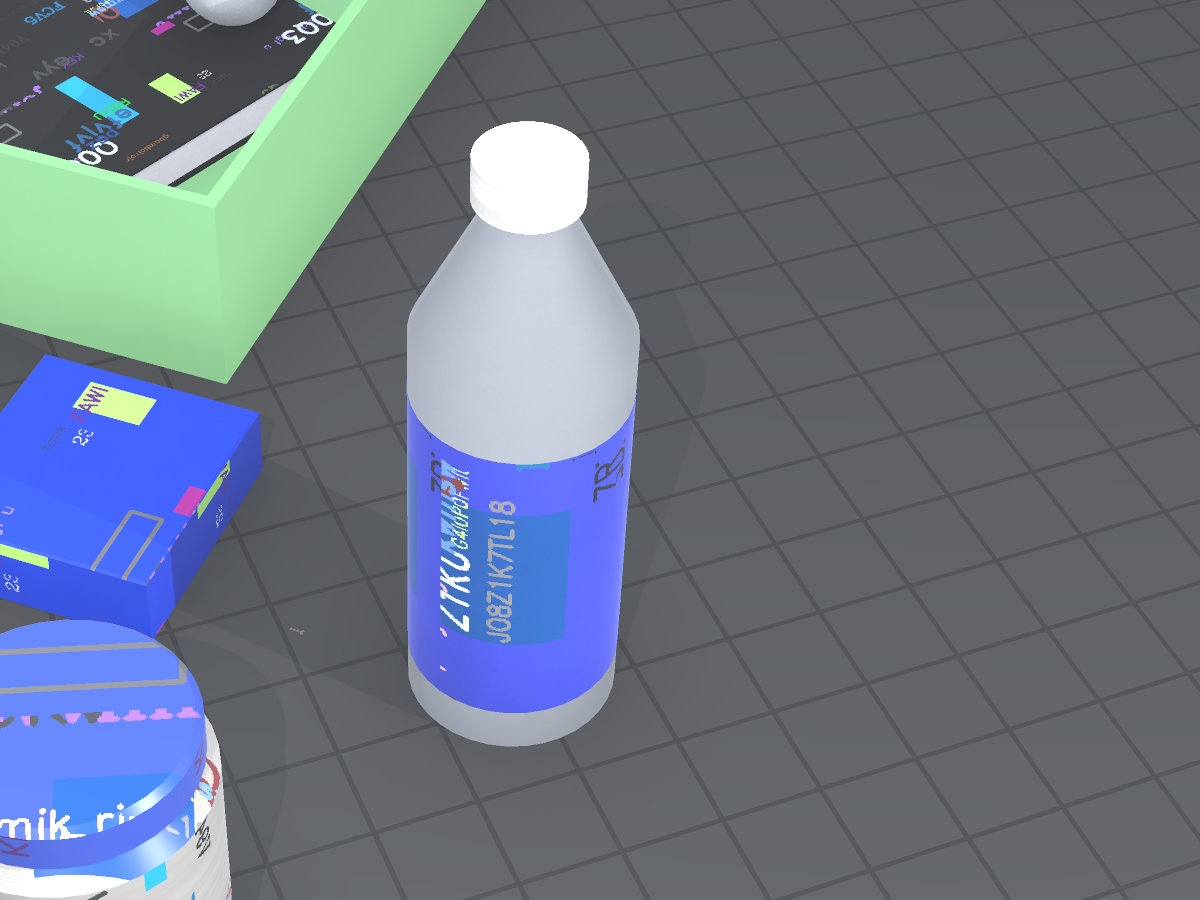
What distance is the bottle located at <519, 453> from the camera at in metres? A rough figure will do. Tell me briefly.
The bottle located at <519, 453> sits about 0.69 meters away.
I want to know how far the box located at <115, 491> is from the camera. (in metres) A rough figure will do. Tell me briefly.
Maybe 0.80 meters.
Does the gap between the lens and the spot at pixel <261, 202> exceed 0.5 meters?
yes
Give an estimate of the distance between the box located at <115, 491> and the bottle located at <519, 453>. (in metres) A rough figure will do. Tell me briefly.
Approximately 0.17 meters.
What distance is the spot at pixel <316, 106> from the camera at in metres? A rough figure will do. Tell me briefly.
It's 0.89 meters away.
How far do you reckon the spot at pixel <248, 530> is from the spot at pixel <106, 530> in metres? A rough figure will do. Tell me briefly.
Around 0.05 meters, point to point.
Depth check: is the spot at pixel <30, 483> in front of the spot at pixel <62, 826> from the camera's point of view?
no
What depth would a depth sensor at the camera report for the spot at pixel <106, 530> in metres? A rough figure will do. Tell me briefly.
Roughly 0.79 meters from the viewpoint.
